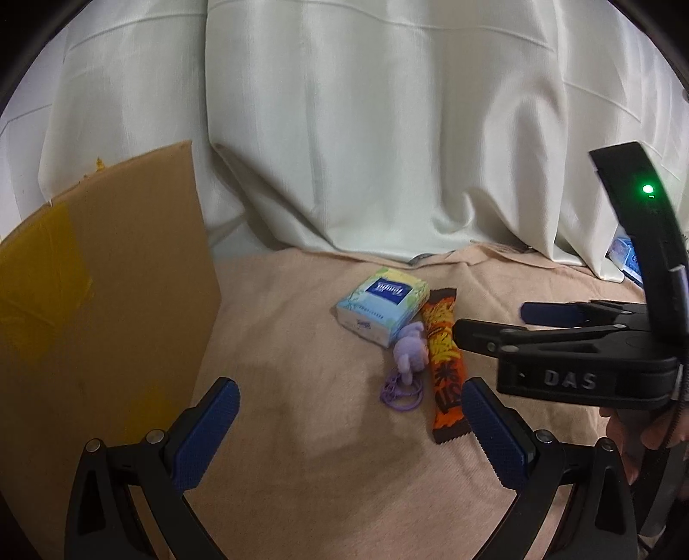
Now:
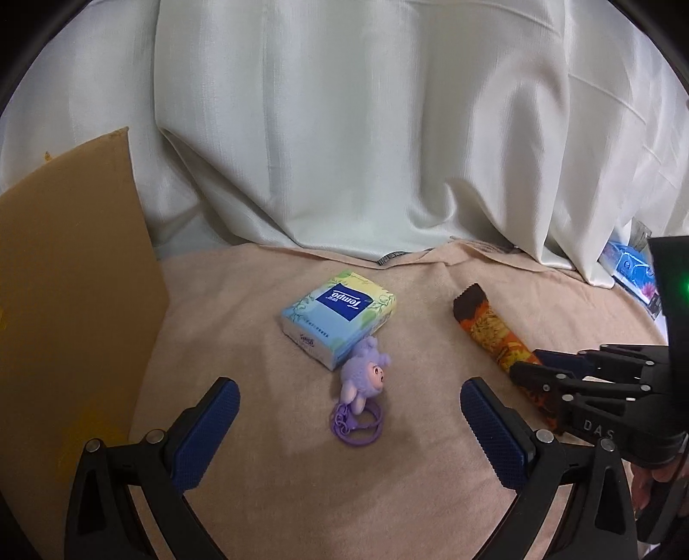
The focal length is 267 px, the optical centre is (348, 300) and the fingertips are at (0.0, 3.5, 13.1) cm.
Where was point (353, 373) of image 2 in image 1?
[407, 349]
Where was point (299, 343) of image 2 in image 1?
[353, 328]
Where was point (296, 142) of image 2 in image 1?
[335, 159]
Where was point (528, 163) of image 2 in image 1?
[534, 170]
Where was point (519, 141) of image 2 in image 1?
[525, 151]
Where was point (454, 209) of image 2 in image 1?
[473, 215]
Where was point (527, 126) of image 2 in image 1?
[531, 137]
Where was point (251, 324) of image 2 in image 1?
[306, 315]
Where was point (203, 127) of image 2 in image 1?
[256, 143]
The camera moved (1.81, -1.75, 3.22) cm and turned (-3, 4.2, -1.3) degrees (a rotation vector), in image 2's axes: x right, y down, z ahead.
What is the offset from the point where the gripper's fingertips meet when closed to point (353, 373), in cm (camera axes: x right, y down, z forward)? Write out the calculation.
In image 1: (407, 349)
Lens distortion: small
With the camera's turn undone = (407, 349) rotated by (3, -4.2, 1.3) degrees = (385, 335)
Shift in y = 335 − 373 = -38 px
Pixels from centre = 335 − 300 = 35 px
Depth = (focal length × move down − pixels from centre × move ahead) ÷ shift = (267 × (-1.75) − 35 × 3.22) ÷ (-38) = (-467.25 − 112.7) ÷ (-38) = -579.95 ÷ (-38) = 15.3 cm
Right of the camera = (x − centre x) × depth ÷ focal length = (353 − 348) × 15.3 ÷ 267 = 0.3 cm
Down from the camera = (y − centre y) × depth ÷ focal length = (373 − 300) × 15.3 ÷ 267 = 4.2 cm
Offset = (right, down, depth) − fingertips = (0.3, 4.2, 15.3) − (0.0, 3.5, 13.1) = (0.3, 0.7, 2.2) cm
Would closing now pinch that exact spot? no
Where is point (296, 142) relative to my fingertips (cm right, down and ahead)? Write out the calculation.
In image 1: (335, 159)
Lens distortion: too large to triangulate
Estimated depth ≈ 19.6 cm
Right of the camera ≈ -4.5 cm
Down from the camera ≈ -13.6 cm
Offset = (right, down, depth) − fingertips = (-4.5, -13.6, 19.6) − (0.0, 3.5, 13.1) = (-4.5, -17.1, 6.5) cm
Would closing now pinch that exact spot? no
